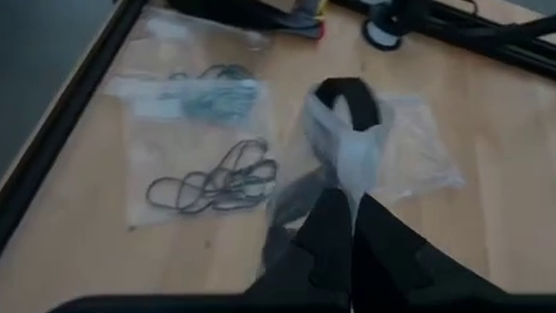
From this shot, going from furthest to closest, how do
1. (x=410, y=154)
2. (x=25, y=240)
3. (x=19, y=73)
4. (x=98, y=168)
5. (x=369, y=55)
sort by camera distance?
(x=19, y=73) → (x=369, y=55) → (x=410, y=154) → (x=98, y=168) → (x=25, y=240)

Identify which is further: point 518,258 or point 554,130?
point 554,130

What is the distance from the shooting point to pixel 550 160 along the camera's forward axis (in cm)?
56.8

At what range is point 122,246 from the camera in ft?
1.272

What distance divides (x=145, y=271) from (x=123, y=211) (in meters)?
0.061

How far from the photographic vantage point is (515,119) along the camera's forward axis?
1.944 ft

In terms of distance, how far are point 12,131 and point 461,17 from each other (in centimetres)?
112.4

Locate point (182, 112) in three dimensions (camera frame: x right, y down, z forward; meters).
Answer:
(-0.102, -0.049, 0.459)

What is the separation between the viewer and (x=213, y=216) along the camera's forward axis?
0.420m

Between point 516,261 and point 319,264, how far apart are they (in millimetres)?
500

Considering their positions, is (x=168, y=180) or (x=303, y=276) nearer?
(x=303, y=276)

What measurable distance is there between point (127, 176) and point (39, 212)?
7.9cm

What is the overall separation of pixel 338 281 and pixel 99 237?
370 millimetres

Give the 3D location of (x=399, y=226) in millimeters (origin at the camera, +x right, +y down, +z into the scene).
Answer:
(24, 14, 82)

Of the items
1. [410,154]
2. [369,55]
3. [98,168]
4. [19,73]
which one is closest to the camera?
[98,168]

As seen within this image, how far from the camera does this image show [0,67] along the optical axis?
48.20 inches

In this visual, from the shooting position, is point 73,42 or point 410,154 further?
point 73,42

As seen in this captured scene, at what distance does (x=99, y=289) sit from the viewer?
0.367 meters

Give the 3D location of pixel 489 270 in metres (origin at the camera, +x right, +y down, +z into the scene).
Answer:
(0.240, 0.129, 0.458)

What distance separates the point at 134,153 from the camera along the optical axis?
0.432 m

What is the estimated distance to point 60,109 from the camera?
1.405 ft

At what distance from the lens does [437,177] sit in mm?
505

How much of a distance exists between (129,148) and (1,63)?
3.468 feet
